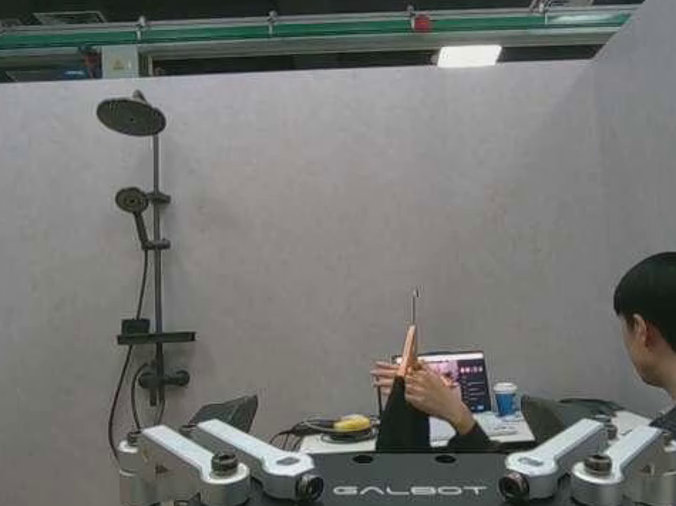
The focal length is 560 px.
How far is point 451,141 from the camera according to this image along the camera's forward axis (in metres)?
2.292

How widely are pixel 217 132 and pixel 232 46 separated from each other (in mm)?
1970

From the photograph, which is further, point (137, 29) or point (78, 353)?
point (137, 29)

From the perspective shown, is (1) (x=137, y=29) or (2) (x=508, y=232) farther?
(1) (x=137, y=29)

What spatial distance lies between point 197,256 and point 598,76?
70.63 inches

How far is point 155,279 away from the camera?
7.177 ft

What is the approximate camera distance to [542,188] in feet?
7.407

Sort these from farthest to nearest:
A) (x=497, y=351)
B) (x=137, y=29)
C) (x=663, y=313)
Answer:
(x=137, y=29) > (x=497, y=351) > (x=663, y=313)

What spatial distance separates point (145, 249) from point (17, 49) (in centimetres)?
282.0

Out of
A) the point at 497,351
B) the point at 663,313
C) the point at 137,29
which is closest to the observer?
the point at 663,313

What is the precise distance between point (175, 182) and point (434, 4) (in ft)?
11.743

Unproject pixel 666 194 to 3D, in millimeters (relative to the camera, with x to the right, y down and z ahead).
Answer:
(1089, -196, 1797)

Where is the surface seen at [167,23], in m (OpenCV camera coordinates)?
(-1.207, -1.630, 4.071)

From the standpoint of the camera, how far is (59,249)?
7.483 ft

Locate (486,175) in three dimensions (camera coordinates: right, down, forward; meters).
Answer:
(0.607, -0.317, 2.270)

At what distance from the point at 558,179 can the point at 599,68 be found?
476 mm

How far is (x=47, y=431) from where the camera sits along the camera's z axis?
86.15 inches

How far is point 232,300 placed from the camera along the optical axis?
223.4 cm

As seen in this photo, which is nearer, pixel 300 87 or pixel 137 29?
pixel 300 87

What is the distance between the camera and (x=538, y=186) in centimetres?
225.9

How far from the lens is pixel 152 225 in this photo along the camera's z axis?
2273 millimetres

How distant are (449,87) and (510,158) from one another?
389 mm

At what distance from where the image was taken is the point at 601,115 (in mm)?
2242
